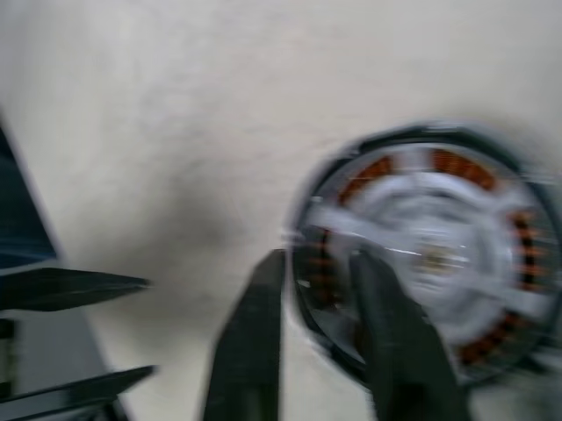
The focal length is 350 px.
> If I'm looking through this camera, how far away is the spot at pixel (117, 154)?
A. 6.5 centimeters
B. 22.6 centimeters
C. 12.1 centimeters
B
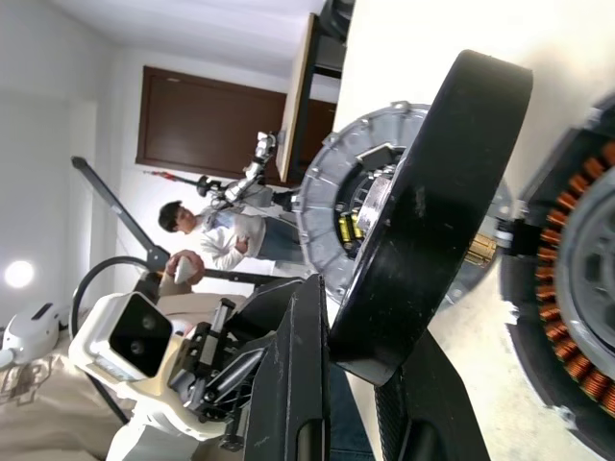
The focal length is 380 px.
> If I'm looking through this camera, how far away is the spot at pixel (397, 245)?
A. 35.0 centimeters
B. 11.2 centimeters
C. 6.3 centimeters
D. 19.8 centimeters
C
